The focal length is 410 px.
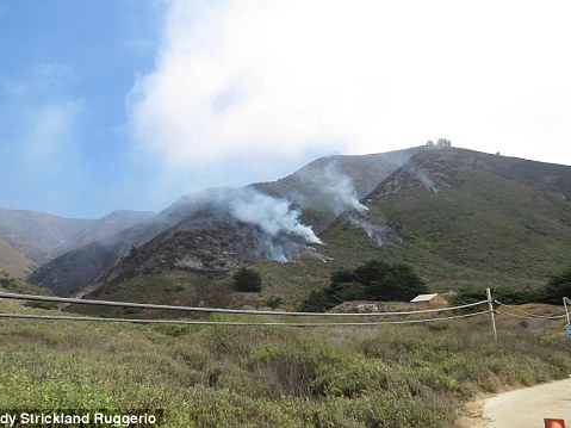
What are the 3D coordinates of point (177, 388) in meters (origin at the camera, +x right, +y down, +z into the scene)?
(-1.65, 2.64, 6.14)

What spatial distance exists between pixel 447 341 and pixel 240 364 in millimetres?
6902

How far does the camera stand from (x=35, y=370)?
5919mm

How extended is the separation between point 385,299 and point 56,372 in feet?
153

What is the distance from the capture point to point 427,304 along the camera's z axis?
40.5m

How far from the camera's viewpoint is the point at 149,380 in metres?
6.41

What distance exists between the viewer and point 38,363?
712cm

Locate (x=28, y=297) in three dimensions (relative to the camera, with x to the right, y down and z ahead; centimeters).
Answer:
(-244, 80, 377)

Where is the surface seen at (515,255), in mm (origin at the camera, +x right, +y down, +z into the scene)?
(42446, 7824, 78564)

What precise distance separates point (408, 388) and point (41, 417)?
6.26m

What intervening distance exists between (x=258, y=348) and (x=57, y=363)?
4.88 m

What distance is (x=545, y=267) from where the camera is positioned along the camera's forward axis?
241 feet

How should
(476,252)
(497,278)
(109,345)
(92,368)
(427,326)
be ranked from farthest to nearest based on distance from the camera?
(476,252) → (497,278) → (427,326) → (109,345) → (92,368)

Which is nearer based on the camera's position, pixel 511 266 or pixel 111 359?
pixel 111 359

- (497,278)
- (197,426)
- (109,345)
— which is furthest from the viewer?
(497,278)

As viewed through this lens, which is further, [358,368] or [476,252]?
[476,252]

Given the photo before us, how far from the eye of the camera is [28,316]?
389 cm

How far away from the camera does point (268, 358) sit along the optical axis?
9.48 metres

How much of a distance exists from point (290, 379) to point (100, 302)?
18.1 feet

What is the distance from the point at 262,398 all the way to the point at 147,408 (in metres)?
2.91

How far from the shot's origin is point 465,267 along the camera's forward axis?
243 feet

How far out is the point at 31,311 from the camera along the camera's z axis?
31.4m

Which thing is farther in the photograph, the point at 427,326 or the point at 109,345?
the point at 427,326
